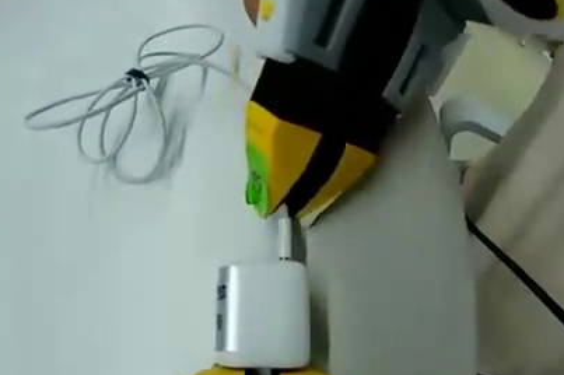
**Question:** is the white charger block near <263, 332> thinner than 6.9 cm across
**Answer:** Yes.

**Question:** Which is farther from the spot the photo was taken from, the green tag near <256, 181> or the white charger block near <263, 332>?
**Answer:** The green tag.

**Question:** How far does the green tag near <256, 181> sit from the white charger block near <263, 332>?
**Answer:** Approx. 6.4 cm.

